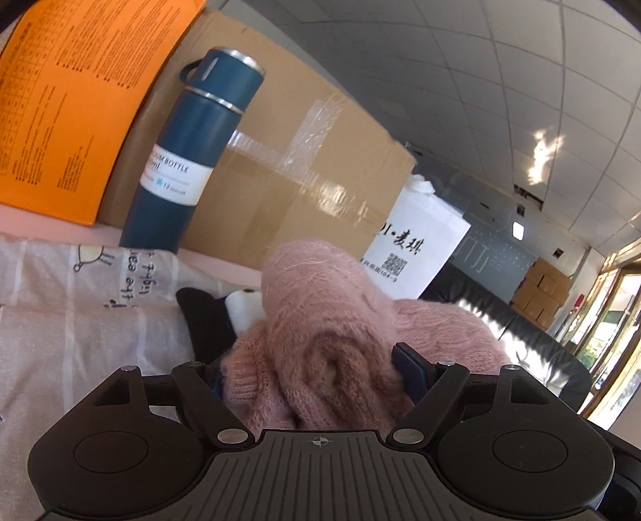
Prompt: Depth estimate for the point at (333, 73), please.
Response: 4.01 m.

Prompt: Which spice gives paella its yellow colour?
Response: Saffron

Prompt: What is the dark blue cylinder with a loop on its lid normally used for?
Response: Holding drinks

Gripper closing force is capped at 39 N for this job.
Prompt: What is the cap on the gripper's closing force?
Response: The closing force is capped at 39 N.

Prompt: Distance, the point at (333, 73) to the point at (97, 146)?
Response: 4.91 m.

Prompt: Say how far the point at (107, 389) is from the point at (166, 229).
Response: 0.21 m.

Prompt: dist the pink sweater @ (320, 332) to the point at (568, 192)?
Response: 4.30 m.

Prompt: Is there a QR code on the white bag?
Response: Yes, the white bag has a QR code printed on it.

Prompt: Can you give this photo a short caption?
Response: Gripper holding fuzzy knitwear indoors

